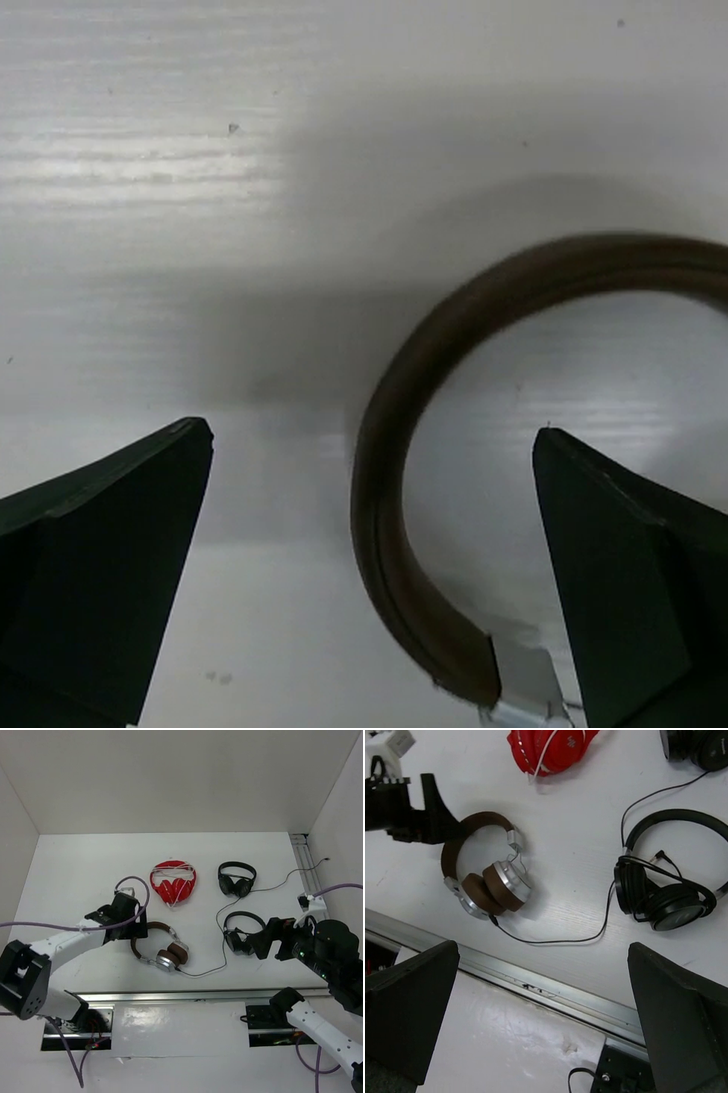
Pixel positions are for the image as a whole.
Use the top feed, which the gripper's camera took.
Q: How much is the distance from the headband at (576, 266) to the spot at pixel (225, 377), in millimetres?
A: Just about 101 millimetres.
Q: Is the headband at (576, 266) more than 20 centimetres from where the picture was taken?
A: no
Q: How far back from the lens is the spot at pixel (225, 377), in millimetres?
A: Somewhere near 175 millimetres.
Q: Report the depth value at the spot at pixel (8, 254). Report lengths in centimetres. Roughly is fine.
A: Roughly 16 centimetres from the viewpoint.
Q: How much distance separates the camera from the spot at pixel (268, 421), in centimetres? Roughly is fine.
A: 18 centimetres.
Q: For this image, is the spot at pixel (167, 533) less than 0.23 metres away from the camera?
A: yes
